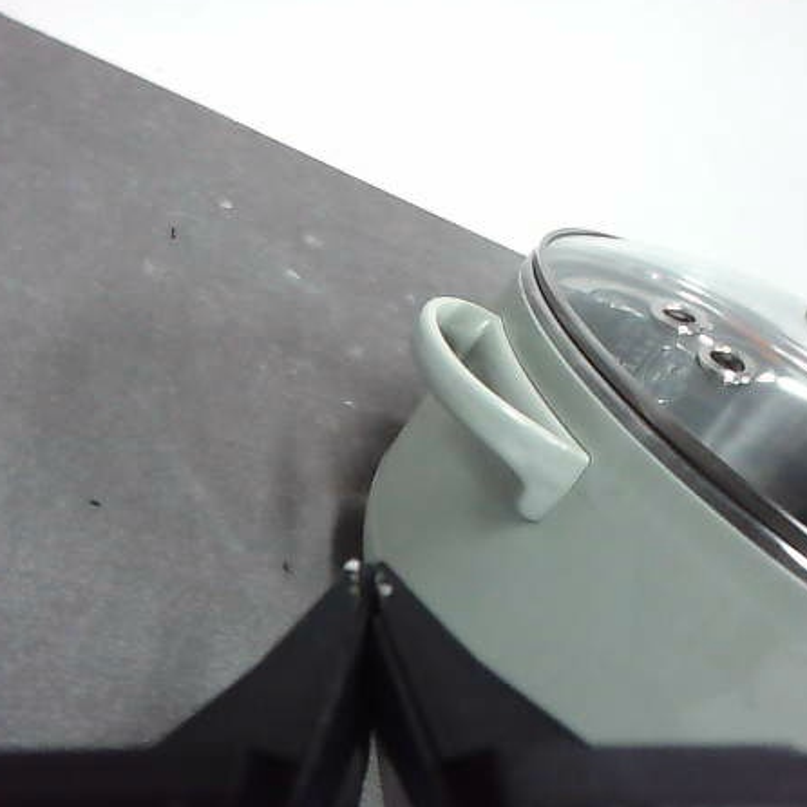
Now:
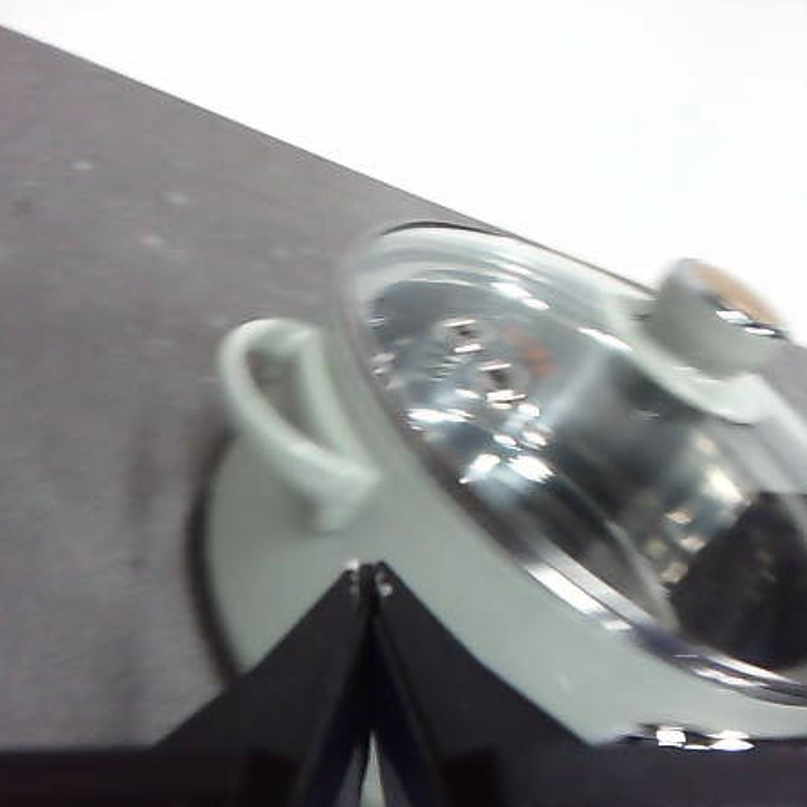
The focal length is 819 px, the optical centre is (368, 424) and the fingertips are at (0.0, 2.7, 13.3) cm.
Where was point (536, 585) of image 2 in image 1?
[794, 573]
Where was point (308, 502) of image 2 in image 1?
[516, 478]
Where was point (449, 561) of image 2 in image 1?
[682, 549]
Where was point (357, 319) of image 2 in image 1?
[555, 298]
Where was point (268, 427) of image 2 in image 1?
[476, 390]
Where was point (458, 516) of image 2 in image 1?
[705, 495]
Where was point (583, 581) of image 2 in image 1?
out of view
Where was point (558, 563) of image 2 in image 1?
out of view
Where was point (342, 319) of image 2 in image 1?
[537, 300]
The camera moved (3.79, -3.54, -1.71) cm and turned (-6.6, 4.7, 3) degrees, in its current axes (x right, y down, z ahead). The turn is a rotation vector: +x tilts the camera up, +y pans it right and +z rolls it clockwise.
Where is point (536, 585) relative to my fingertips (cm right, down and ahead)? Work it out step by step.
Same point in image 1: (794, 573)
Lens distortion: small
Without the rotation = (794, 573) rotated by (6.6, -4.7, -3) degrees = (712, 454)
Shift in x = 712 - 536 = 176 px
Pixels from centre = 712 - 368 = 344 px
Depth = (focal length * move right - pixels from centre * move ahead) / shift = (819 * 3.79 - 344 * (-1.71)) / 176 = (3104.01 - (-588.24)) / 176 = 3692.25 / 176 = 21.0 cm
Right of the camera = (x - centre x) * depth / focal length = (536 - 368) * 21.0 / 819 = 4.3 cm
Down from the camera = (y - centre y) * depth / focal length = (585 - 424) * 21.0 / 819 = 4.1 cm
From the fingertips = (right, down, depth) - fingertips = (4.3, 4.1, 21.0) - (0.0, 2.7, 13.3) = (4.3, 1.4, 7.7) cm
Between the fingers? no
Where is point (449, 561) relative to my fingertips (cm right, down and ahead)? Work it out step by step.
Same point in image 1: (682, 549)
Lens distortion: small
Without the rotation = (682, 549) rotated by (6.6, -4.7, -3) degrees = (608, 437)
Shift in x = 608 - 449 = 159 px
Pixels from centre = 608 - 368 = 240 px
Depth = (focal length * move right - pixels from centre * move ahead) / shift = (819 * 3.79 - 240 * (-1.71)) / 159 = (3104.01 - (-410.4)) / 159 = 3514.41 / 159 = 22.1 cm
Right of the camera = (x - centre x) * depth / focal length = (449 - 368) * 22.1 / 819 = 2.2 cm
Down from the camera = (y - centre y) * depth / focal length = (561 - 424) * 22.1 / 819 = 3.7 cm
From the fingertips = (right, down, depth) - fingertips = (2.2, 3.7, 22.1) - (0.0, 2.7, 13.3) = (2.2, 1.0, 8.8) cm
Between the fingers? no
